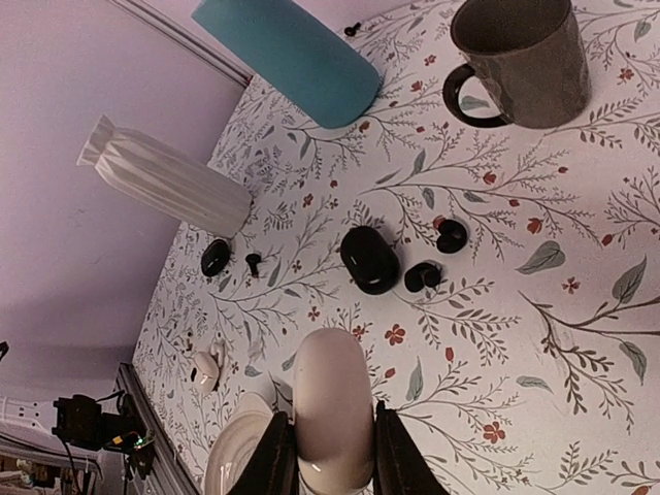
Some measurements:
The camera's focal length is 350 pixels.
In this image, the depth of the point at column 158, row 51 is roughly 639 millimeters.
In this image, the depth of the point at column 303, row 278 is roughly 353 millimeters.
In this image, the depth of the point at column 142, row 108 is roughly 647 millimeters.
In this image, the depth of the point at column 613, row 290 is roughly 161 millimeters.
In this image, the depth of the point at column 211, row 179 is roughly 441 millimeters.
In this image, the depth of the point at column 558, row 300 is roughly 184 millimeters.
